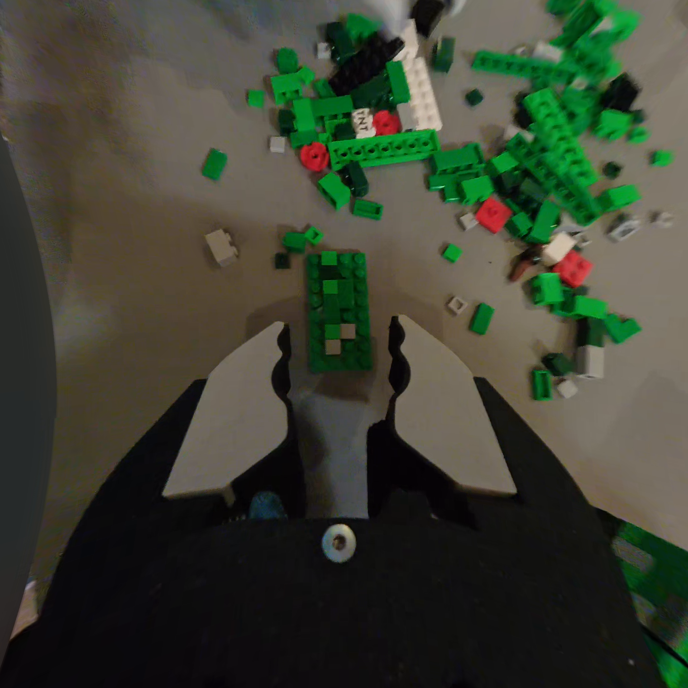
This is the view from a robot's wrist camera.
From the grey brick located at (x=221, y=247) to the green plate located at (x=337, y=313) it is 70 mm.
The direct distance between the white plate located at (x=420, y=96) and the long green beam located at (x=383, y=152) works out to 45 mm.
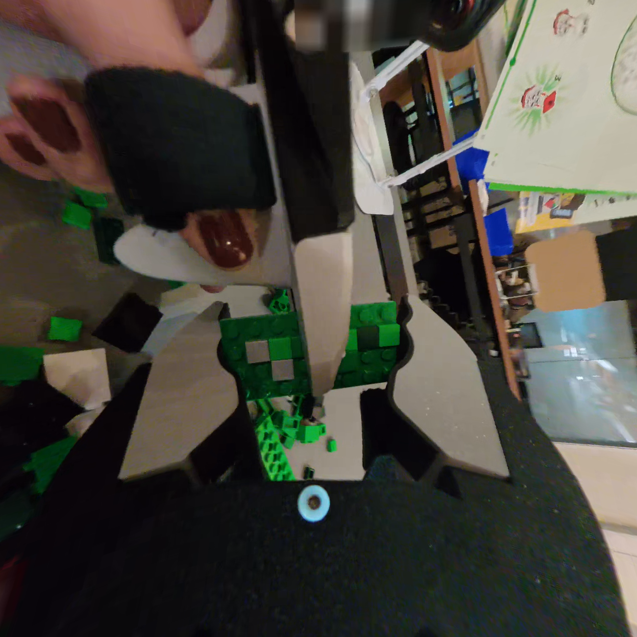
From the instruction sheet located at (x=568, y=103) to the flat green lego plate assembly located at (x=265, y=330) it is 332 mm.
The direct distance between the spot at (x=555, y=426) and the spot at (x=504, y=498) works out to 4301 mm.
